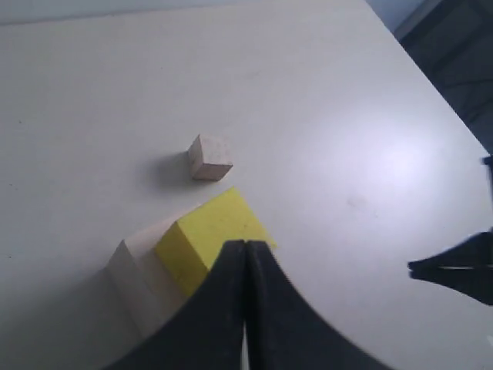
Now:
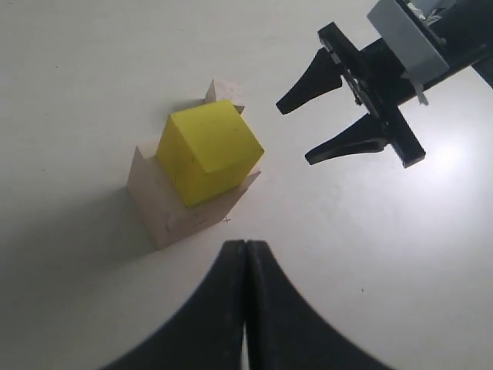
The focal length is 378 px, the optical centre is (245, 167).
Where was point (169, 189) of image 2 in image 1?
[163, 292]
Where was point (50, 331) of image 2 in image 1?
out of view
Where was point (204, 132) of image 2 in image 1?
[207, 240]
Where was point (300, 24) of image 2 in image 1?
[282, 57]
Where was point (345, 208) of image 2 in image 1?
[334, 266]
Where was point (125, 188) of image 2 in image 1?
[105, 271]
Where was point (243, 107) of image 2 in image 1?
[231, 166]
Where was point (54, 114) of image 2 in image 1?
[20, 185]
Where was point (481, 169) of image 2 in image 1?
[455, 208]
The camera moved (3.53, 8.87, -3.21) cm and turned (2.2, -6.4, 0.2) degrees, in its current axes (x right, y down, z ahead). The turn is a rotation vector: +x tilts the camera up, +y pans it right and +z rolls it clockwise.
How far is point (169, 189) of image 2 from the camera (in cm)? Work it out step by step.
Match in image 1: (163, 292)
Lens distortion: small
With the camera's turn undone = (163, 292) rotated by (-2.2, 6.4, -0.2) degrees = (206, 306)
Shift in y = 306 − 189 = 117 px
Pixels from centre = 306 − 167 = 139 px
Depth = (focal length × move down − pixels from centre × move ahead) ÷ shift = (378 × 8.87 − 139 × (-3.21)) ÷ 117 = (3352.86 − (-446.19)) ÷ 117 = 3799.05 ÷ 117 = 32.5 cm
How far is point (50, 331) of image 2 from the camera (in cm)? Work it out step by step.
Match in image 1: out of view, so can't triangulate
Depth ≈ 31.2 cm
